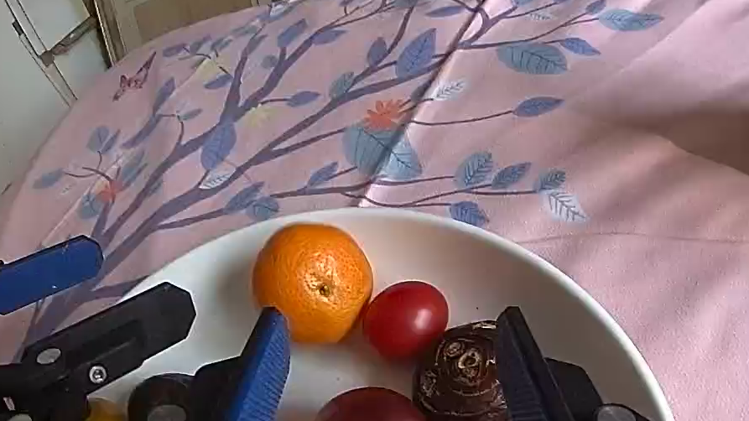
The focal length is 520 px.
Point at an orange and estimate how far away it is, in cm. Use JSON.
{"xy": [314, 270], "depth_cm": 18.5}
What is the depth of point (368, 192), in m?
0.271
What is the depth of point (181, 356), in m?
0.214
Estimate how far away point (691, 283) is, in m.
0.178
